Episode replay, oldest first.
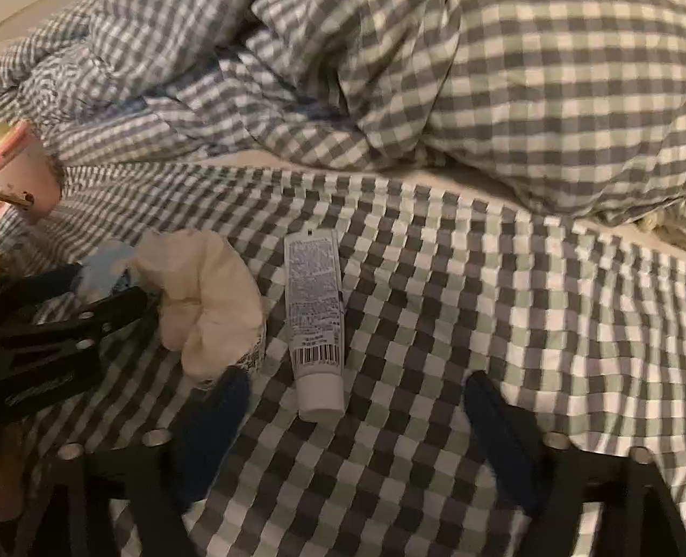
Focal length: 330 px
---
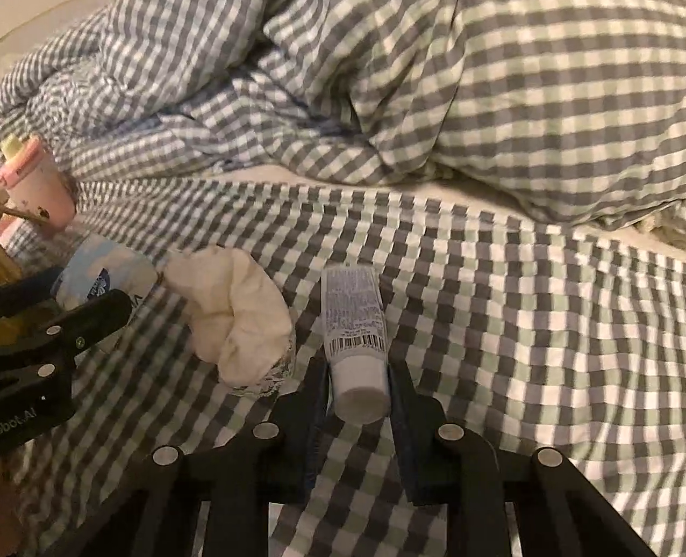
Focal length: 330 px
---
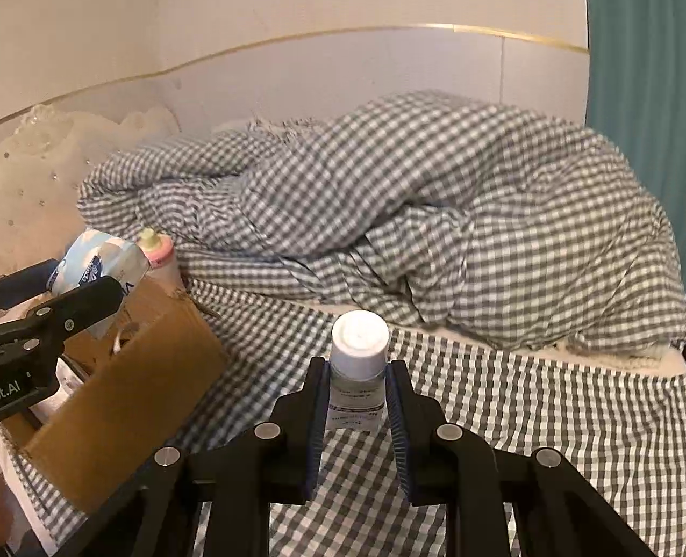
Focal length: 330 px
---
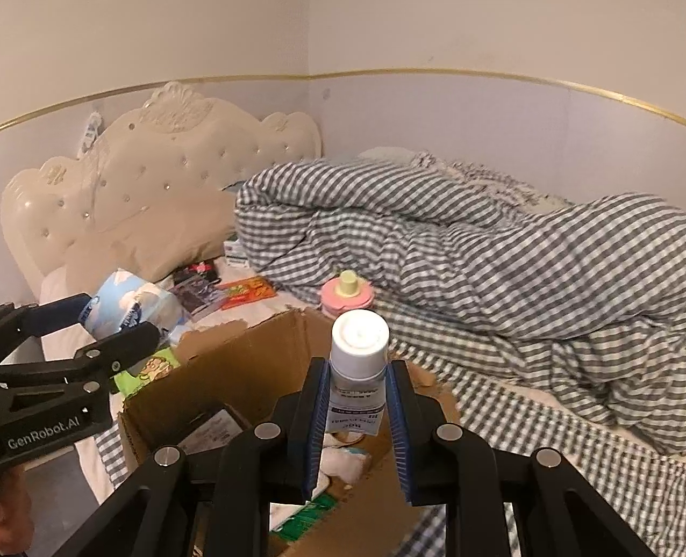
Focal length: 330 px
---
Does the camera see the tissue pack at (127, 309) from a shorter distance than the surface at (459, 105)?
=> yes
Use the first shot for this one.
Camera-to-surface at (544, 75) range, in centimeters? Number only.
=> 11.8
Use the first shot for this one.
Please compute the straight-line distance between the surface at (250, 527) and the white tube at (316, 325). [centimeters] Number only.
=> 9.9
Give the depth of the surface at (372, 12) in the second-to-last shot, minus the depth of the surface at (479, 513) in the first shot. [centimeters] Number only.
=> 87.7
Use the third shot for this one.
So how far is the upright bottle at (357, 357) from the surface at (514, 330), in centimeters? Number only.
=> 36.3
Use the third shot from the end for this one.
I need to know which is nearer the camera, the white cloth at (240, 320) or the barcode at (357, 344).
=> barcode
